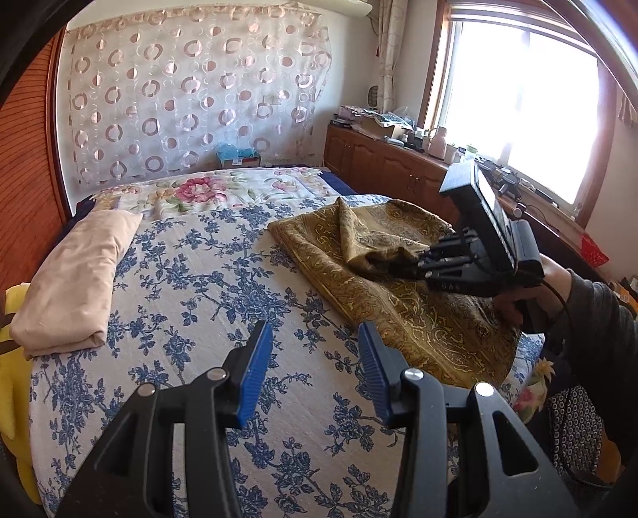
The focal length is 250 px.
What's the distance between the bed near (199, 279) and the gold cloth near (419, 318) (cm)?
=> 24.8cm or so.
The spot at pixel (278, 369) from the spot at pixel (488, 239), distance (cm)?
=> They're about 20.8cm apart.
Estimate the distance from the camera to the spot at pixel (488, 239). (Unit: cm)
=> The spot at pixel (488, 239) sits about 16.7cm away.
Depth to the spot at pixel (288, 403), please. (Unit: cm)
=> Depth: 17.0cm.
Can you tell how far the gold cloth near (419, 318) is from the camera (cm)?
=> Maybe 23.7cm.
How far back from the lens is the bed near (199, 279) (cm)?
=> That's 26.0cm.
